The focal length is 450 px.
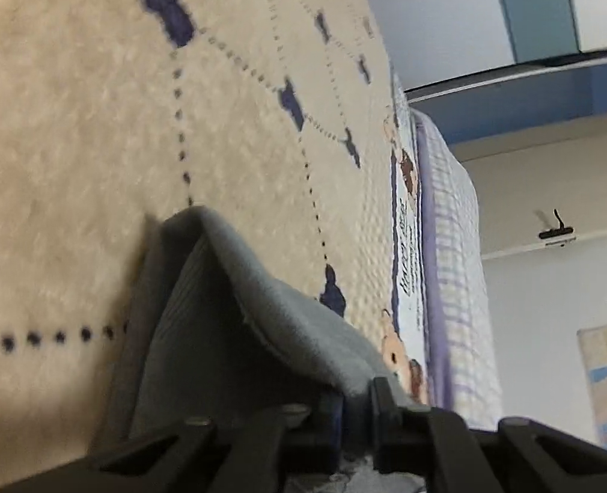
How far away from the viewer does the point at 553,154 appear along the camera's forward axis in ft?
7.67

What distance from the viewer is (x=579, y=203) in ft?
6.67

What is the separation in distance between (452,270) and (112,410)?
0.92 meters

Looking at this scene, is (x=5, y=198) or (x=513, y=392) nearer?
(x=5, y=198)

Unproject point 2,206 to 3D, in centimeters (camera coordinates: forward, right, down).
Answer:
(14.6, -11.9, -1.8)

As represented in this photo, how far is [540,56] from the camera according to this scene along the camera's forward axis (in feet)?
5.15

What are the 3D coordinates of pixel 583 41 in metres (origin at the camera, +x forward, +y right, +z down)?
(1.464, 1.126, -0.888)

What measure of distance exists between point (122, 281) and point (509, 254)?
221.4 cm

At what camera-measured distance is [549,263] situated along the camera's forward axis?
2.03 meters

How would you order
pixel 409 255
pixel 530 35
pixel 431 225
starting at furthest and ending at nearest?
pixel 530 35 → pixel 431 225 → pixel 409 255

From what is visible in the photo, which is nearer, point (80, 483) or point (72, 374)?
point (80, 483)

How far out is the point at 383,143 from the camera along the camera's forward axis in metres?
0.87

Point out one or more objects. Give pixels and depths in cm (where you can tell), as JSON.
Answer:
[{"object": "fluffy cream blanket", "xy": [29, 98], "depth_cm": 16.5}, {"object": "grey garment", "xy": [215, 315]}]

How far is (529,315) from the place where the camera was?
6.314ft

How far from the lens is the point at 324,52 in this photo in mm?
646

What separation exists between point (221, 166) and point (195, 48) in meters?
0.09

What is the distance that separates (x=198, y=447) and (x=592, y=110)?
336.7 centimetres

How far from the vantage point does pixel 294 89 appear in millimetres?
486
